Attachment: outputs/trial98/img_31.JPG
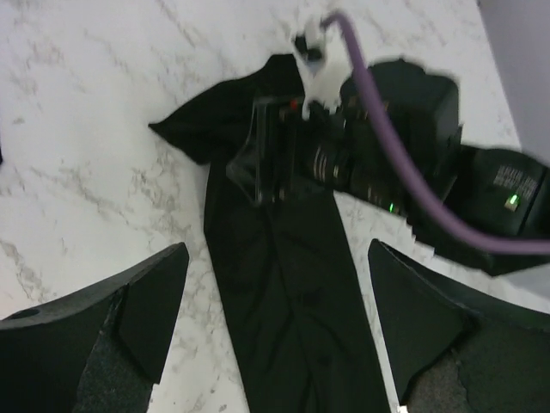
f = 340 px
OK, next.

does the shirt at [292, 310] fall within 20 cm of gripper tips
no
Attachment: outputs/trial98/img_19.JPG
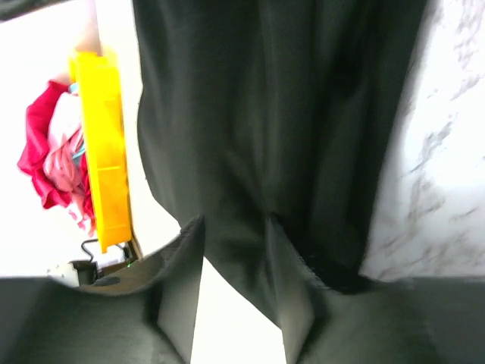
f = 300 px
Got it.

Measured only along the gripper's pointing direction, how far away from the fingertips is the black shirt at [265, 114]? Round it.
3 cm
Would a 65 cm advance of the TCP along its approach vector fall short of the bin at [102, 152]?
no
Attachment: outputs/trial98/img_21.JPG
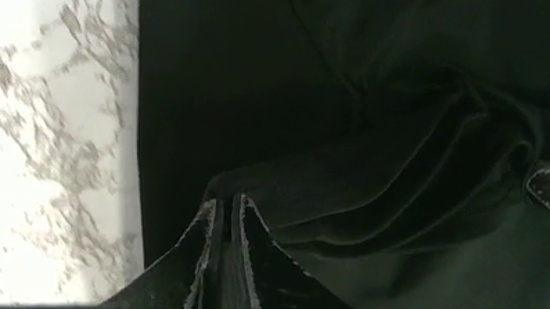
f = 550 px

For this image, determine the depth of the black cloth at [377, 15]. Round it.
20 cm
